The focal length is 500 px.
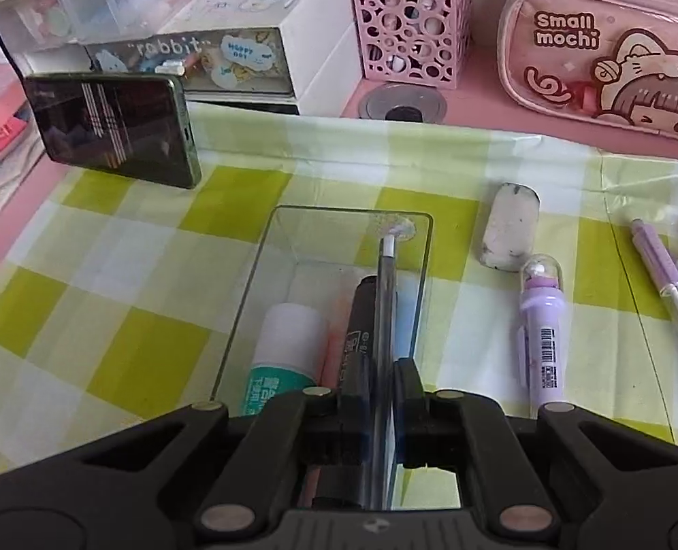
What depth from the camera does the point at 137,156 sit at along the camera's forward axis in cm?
30.7

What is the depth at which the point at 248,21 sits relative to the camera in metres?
0.23

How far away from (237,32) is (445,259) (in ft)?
0.52

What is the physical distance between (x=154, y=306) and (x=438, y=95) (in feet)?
0.74

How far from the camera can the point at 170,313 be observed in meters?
0.26

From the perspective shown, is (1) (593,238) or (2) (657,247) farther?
(1) (593,238)

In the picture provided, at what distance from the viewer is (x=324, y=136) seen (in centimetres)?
27.1

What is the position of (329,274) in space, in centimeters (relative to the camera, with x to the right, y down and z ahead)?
(-0.5, 0.0, 25.5)

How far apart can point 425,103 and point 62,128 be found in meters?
0.26

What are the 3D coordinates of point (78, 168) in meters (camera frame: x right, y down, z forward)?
(-0.200, -0.078, 0.345)

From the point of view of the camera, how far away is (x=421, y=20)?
0.29 m

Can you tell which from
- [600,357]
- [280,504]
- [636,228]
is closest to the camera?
[280,504]

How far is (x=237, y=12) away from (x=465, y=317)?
19.7 cm

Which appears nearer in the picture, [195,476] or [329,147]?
[195,476]

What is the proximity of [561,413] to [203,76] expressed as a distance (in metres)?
0.26

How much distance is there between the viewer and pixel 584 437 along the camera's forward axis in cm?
7.4

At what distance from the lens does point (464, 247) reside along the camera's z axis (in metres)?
0.25

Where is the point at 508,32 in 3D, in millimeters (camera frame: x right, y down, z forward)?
(95, -138, 254)

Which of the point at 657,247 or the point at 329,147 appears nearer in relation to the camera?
the point at 657,247

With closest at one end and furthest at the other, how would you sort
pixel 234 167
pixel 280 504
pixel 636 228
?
pixel 280 504 < pixel 636 228 < pixel 234 167

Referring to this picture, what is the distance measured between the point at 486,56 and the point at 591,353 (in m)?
0.24

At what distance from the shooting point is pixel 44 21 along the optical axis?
253mm

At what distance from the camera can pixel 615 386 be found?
0.20 meters
